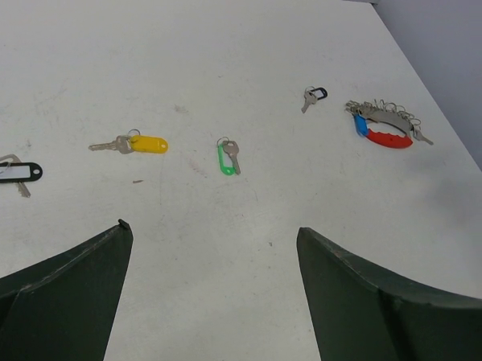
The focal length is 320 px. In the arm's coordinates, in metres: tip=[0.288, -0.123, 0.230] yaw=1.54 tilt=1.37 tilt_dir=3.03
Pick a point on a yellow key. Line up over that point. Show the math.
Yellow key: pixel (142, 144)
Spot straight below the gripper: (142, 299)
Offset right in the image ≈ -0.025 m
Offset up in the image ≈ 0.184 m
Image right, in the arm's axes = (cos(yaw), sin(yaw)) = (cos(1.54), sin(1.54)) = (0.031, 1.000)
Image up, in the arm's axes = (-sin(yaw), cos(yaw)) = (-1.000, 0.031)
Move = offset right × image right + offset up × image up = -0.025 × (0.031, 1.000) + 0.184 × (-1.000, 0.031) = (-0.185, -0.019) m
New position = tip + move = (0.288, -0.123) + (-0.185, -0.019) = (0.103, -0.142) m
Length of the move = √((-0.185)² + (-0.019)²) = 0.186 m
Lined up to begin with (within 0.02 m)? 0.186 ≥ 0.02, so no
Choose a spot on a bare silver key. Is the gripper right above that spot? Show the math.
Bare silver key: pixel (230, 148)
Spot straight below the gripper: (142, 299)
Offset right in the image ≈ 0.096 m
Offset up in the image ≈ 0.211 m
Image right, in the arm's axes = (cos(yaw), sin(yaw)) = (cos(1.54), sin(1.54)) = (0.031, 1.000)
Image up, in the arm's axes = (-sin(yaw), cos(yaw)) = (-1.000, 0.031)
Move = offset right × image right + offset up × image up = 0.096 × (0.031, 1.000) + 0.211 × (-1.000, 0.031) = (-0.208, 0.103) m
New position = tip + move = (0.288, -0.123) + (-0.208, 0.103) = (0.080, -0.020) m
Length of the move = √((-0.208)² + 0.103²) = 0.232 m
Lined up (within 0.02 m)? 0.232 ≥ 0.02, so no
